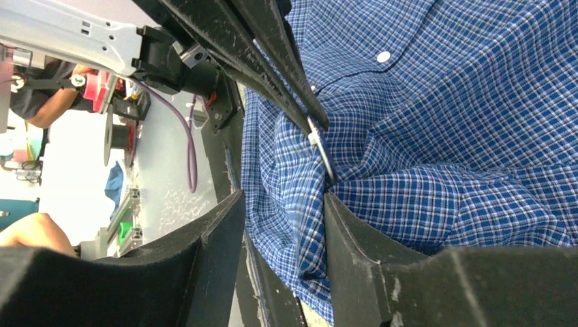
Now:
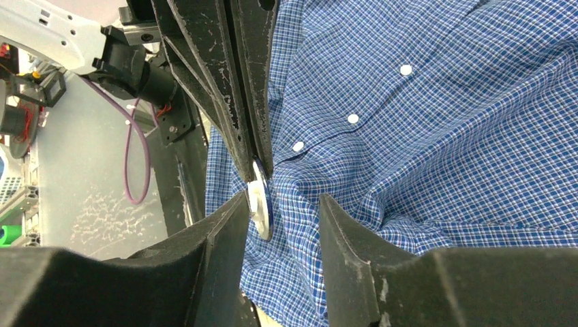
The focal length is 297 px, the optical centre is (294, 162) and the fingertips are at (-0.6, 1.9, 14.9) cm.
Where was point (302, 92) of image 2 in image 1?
[322, 42]
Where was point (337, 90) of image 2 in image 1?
[362, 28]
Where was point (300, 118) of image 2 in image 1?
[315, 63]
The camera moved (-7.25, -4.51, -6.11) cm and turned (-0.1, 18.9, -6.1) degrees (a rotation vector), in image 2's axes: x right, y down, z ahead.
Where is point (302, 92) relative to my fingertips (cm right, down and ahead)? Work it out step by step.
Same point in image 1: (322, 42)
Lens distortion: small
With the camera's turn undone = (322, 42) rotated by (0.1, -18.9, 6.1) degrees = (236, 38)
Shift in x = 236 - 302 = -66 px
Pixels from centre = 236 - 294 = -58 px
Depth = (focal length · move right - pixels from centre · move ahead) / shift = (297 · (-7.25) - (-58) · (-6.11)) / (-66) = (-2153.25 - 354.38) / (-66) = -2507.63 / (-66) = 38.0 cm
Right of the camera = (x - centre x) · depth / focal length = (302 - 294) · 38.0 / 297 = 1.0 cm
Down from the camera = (y - centre y) · depth / focal length = (92 - 162) · 38.0 / 297 = -9.0 cm
Offset = (right, down, depth) - fingertips = (1.0, -9.0, 38.0) - (-0.6, 1.9, 14.9) = (1.6, -10.9, 23.1) cm
If I closed now, would that point be between the fingertips? no
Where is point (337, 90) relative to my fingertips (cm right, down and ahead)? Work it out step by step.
Same point in image 1: (362, 28)
Lens distortion: small
With the camera's turn undone = (362, 28) rotated by (0.1, -18.9, 6.1) degrees = (276, 34)
Shift in x = 276 - 337 = -61 px
Pixels from centre = 276 - 294 = -18 px
Depth = (focal length · move right - pixels from centre · move ahead) / shift = (297 · (-7.25) - (-18) · (-6.11)) / (-61) = (-2153.25 - 109.98) / (-61) = -2263.23 / (-61) = 37.1 cm
Right of the camera = (x - centre x) · depth / focal length = (337 - 294) · 37.1 / 297 = 5.4 cm
Down from the camera = (y - centre y) · depth / focal length = (90 - 162) · 37.1 / 297 = -9.0 cm
Offset = (right, down, depth) - fingertips = (5.4, -9.0, 37.1) - (-0.6, 1.9, 14.9) = (6.0, -10.9, 22.2) cm
If I closed now, would that point be between the fingertips? no
